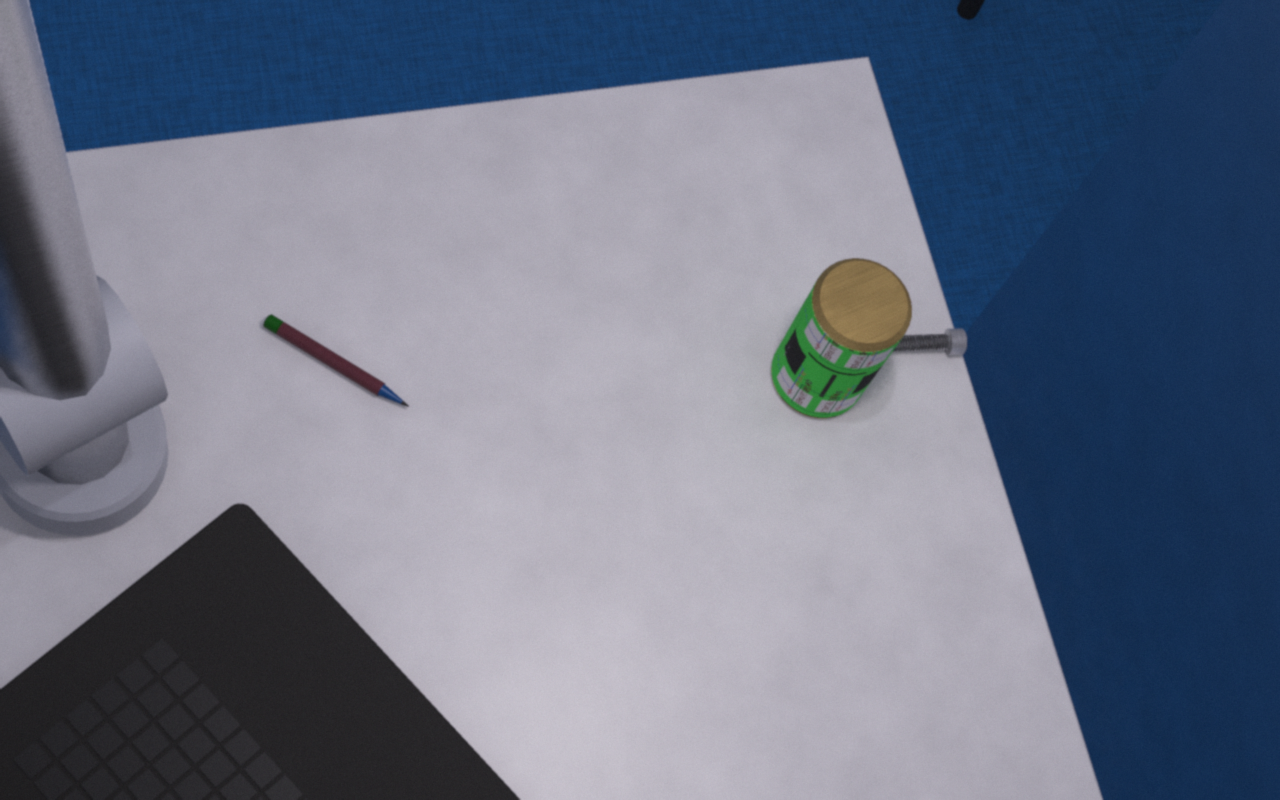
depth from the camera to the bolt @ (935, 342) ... 1.4 m
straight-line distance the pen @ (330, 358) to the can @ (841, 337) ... 0.3 m
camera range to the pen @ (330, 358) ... 1.3 m
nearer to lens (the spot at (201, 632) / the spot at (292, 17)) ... the spot at (201, 632)
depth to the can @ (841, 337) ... 1.3 m
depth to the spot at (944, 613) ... 1.3 m
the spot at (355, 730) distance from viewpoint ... 1.2 m
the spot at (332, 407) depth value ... 1.3 m
